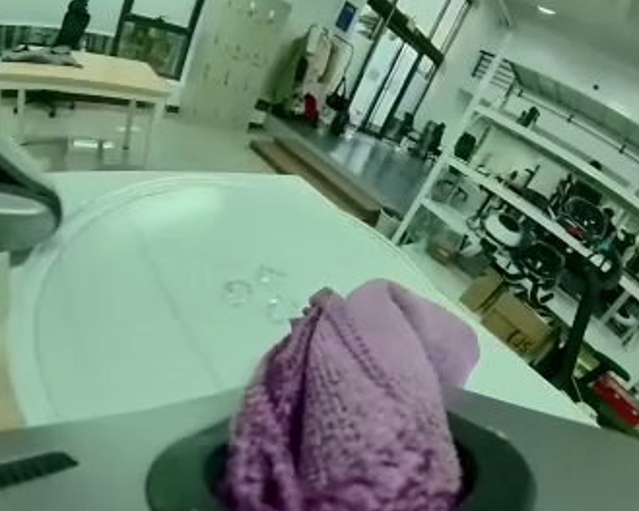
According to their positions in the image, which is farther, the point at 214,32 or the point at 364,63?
the point at 364,63

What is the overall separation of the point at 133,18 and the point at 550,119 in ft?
26.13

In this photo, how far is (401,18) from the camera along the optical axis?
4426 millimetres

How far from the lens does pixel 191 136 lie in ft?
10.06

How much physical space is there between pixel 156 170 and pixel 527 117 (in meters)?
2.89

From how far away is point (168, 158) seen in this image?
8.116 feet

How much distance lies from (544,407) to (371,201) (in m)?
2.91

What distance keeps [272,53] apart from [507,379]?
426.4 cm

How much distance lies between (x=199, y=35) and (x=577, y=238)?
4.31 metres

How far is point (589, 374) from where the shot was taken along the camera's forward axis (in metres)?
1.13

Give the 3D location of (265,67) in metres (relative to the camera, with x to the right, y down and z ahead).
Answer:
(-0.766, -2.491, 3.441)

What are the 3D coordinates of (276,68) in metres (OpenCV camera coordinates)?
(-0.680, -2.757, 3.861)

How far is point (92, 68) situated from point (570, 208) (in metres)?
3.10

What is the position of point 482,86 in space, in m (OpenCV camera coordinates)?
(1.096, -1.138, 1.614)

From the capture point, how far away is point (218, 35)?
282.4 cm

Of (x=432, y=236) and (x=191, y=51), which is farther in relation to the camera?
(x=191, y=51)

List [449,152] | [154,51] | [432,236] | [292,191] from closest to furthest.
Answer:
[292,191] → [449,152] → [432,236] → [154,51]

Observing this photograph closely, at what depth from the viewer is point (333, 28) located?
12.632ft

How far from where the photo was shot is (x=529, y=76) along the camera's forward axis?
5.173 ft

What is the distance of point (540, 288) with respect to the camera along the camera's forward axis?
5.133 ft

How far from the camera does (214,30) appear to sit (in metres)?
2.75

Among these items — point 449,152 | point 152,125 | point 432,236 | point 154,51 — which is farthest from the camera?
point 154,51
